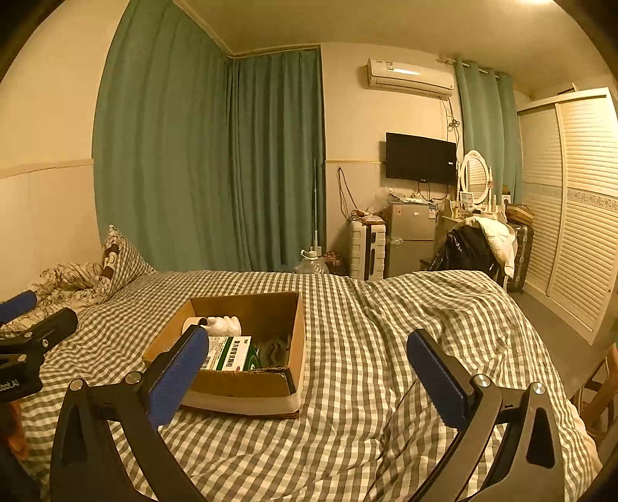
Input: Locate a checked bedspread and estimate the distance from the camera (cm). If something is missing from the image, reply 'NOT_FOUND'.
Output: (367, 309), 53.6 cm
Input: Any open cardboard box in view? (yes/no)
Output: Yes.
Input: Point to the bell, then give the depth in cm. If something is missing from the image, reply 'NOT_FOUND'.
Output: NOT_FOUND
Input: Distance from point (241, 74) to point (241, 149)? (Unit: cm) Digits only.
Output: 89.0
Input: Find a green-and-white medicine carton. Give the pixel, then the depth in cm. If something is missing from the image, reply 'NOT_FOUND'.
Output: (230, 353), 28.8 cm
